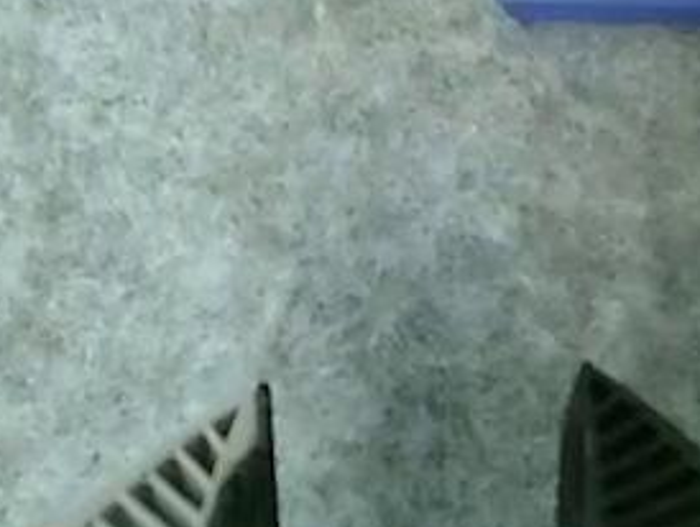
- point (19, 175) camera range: 17 cm.
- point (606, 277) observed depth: 15 cm.
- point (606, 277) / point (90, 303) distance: 7 cm.
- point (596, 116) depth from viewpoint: 15 cm.
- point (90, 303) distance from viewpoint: 16 cm.
